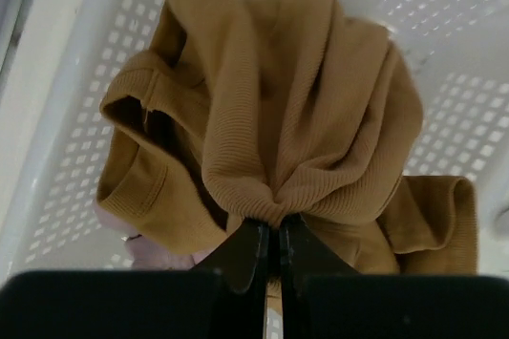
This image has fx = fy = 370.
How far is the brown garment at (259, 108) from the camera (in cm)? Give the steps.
True span ≈ 12.4 cm
Endpoints: (107, 92), (420, 125)
Span in the image = √((420 - 107)² + (125 - 92)²) = 315 px
Distance = focal length · true span / span in the image = 370 · 12.4 / 315 = 14.6 cm
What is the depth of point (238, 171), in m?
0.124
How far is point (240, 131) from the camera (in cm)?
12.9
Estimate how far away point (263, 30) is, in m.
0.146
